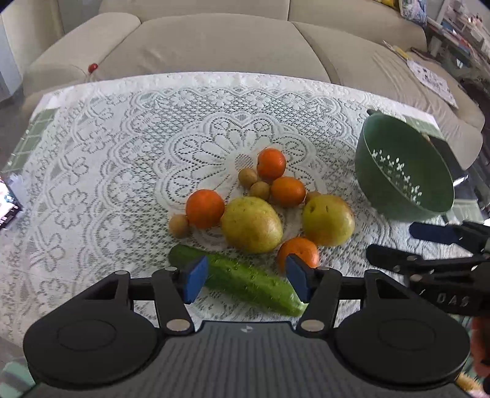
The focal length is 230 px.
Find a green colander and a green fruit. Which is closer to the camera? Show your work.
Green colander: at (402, 174), depth ≈ 36.3 cm
Green fruit: at (250, 224), depth ≈ 22.6 cm
Compare the depths: 22.6 < 36.3
Closer: green fruit
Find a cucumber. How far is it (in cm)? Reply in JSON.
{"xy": [245, 282], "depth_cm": 21.5}
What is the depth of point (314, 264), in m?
0.237
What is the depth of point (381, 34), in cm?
86.0
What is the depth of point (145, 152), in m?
0.329
